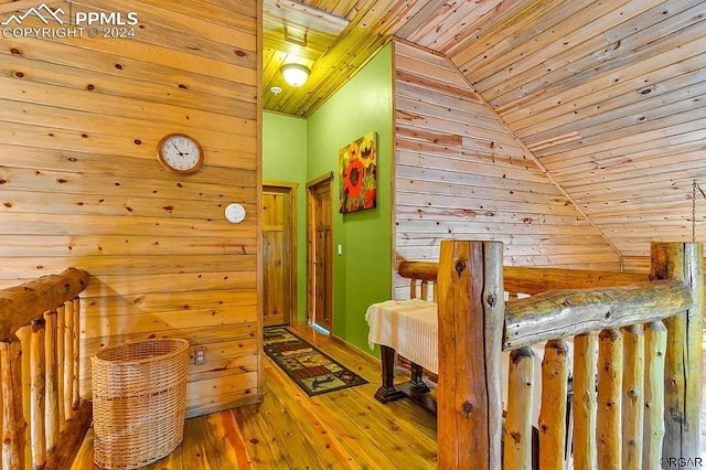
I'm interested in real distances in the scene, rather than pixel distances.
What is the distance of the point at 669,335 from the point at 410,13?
2.75 meters

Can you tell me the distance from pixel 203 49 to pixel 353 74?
1818 mm

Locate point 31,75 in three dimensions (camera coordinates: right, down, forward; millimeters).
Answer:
(-1821, -903, 1969)

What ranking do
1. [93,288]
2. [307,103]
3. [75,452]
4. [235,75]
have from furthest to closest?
[307,103] > [235,75] > [93,288] > [75,452]

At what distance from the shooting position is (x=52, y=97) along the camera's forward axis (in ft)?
6.59

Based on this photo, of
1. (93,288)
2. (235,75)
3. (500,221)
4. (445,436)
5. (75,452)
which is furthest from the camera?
(500,221)

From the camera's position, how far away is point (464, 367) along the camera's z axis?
2.85 feet

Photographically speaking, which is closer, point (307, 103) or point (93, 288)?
point (93, 288)

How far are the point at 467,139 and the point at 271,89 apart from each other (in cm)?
233

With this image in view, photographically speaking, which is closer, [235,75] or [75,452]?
[75,452]

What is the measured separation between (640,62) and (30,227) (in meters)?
4.28

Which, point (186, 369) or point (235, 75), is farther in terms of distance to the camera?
point (235, 75)

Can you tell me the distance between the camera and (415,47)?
129 inches

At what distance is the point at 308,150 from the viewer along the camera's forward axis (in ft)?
16.3

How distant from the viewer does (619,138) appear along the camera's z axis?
3240 mm

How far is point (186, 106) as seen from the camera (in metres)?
2.33

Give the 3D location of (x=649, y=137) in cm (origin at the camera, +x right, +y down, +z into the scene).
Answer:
(263, -87, 309)

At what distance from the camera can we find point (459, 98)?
11.5ft

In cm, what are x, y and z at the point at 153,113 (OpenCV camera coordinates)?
(-128, -79, 224)

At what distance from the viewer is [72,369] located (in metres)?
1.94

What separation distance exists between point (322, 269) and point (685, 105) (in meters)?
3.86

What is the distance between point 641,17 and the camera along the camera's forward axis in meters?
2.41

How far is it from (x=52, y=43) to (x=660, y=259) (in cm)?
327
